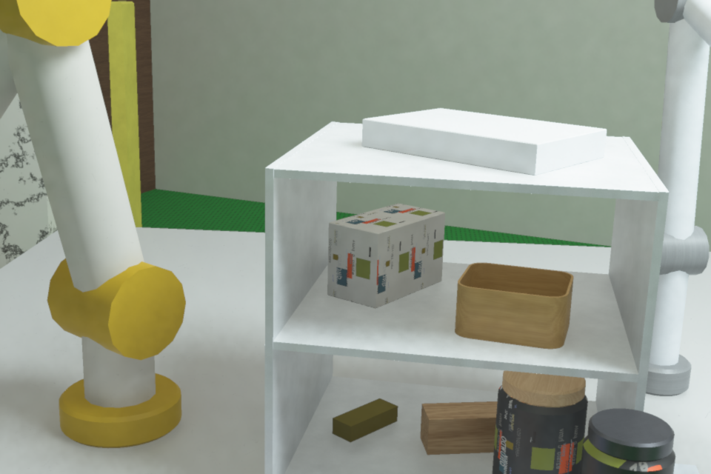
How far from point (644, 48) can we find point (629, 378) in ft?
11.10

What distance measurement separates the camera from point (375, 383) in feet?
3.71

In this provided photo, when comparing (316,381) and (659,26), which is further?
(659,26)

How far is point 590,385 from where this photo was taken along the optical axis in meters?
1.16

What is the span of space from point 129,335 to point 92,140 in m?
0.20

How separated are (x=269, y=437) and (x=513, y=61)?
348.9 cm

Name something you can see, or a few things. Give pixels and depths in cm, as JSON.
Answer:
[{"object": "box", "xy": [385, 254], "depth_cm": 92.1}]

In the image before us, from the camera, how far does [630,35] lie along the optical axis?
3.91 m

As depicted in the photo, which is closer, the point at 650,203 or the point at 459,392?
the point at 650,203

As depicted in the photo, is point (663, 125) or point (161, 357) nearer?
point (663, 125)

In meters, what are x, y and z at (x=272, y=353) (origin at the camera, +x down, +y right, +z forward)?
(0.104, -0.074, 0.836)

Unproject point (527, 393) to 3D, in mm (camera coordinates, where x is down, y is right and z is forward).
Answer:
(140, 153, 835)

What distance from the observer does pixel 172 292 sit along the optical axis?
0.98 m

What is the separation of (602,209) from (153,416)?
3411 mm

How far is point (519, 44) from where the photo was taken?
4.10 m

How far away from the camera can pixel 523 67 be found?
411.1 centimetres

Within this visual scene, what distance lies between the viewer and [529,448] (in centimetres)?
84.2

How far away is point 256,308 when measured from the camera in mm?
1404
